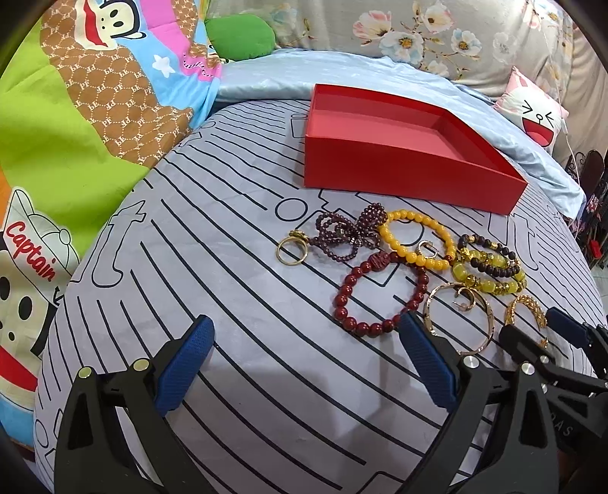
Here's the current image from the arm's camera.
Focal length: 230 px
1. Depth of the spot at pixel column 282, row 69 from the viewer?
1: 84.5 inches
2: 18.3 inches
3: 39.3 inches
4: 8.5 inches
2
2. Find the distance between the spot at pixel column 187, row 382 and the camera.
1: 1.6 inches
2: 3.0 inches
2
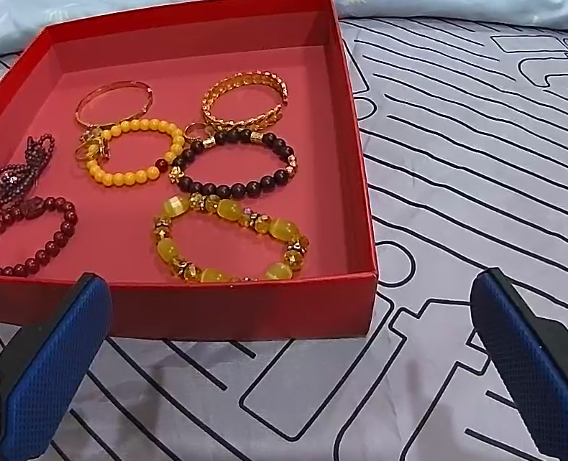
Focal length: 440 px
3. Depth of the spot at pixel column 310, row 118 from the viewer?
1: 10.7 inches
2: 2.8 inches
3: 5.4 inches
1
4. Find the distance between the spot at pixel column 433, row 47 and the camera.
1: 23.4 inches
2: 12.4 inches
2
